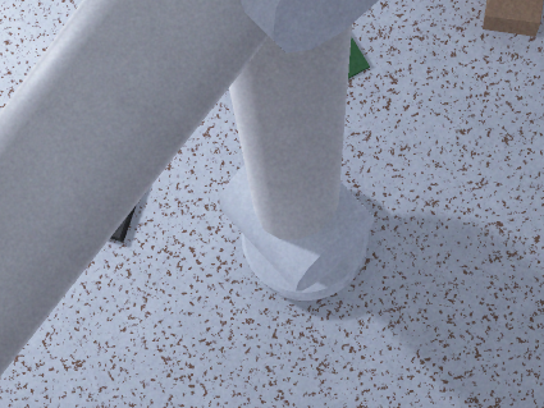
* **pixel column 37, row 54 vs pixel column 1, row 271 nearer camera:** Pixel column 1, row 271
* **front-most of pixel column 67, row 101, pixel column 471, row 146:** Pixel column 67, row 101
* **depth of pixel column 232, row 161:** 1.079 m
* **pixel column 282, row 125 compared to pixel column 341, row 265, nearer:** Pixel column 282, row 125
